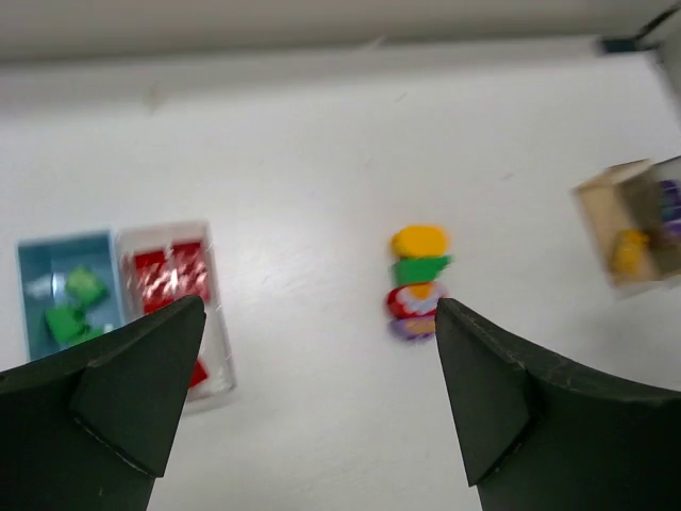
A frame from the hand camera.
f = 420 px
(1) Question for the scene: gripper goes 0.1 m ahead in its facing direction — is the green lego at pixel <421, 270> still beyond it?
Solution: Yes.
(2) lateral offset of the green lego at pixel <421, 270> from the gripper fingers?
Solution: Right by 0.106 m.
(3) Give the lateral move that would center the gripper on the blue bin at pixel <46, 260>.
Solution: Left by 0.263 m.
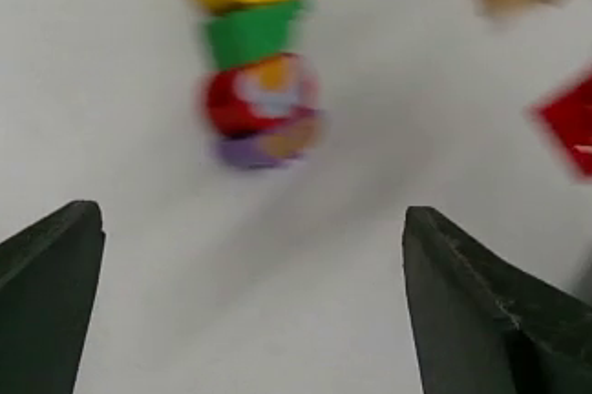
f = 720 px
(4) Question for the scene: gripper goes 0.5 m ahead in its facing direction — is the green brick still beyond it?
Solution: No.
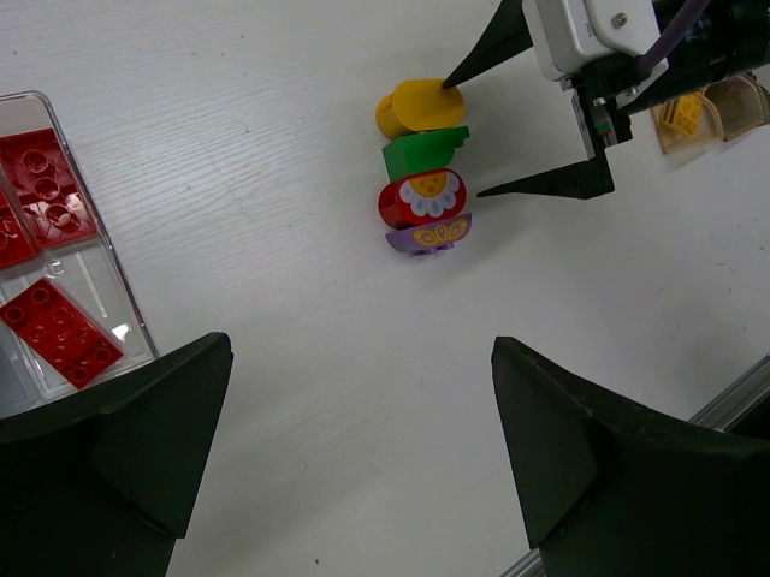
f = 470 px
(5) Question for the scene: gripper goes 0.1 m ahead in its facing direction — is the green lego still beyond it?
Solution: Yes.
